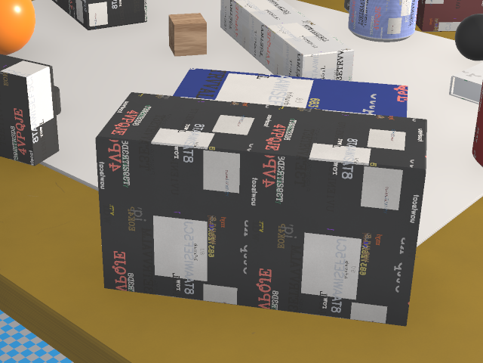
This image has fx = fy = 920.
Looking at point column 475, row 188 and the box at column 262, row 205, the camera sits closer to the box at column 262, row 205.
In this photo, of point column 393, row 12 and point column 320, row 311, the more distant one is point column 393, row 12.
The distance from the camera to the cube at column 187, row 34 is 33.1 inches.
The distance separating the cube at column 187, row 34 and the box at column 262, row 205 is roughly 15.7 inches.
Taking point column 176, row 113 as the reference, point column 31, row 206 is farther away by 3.8 inches.
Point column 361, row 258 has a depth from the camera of 18.8 inches.
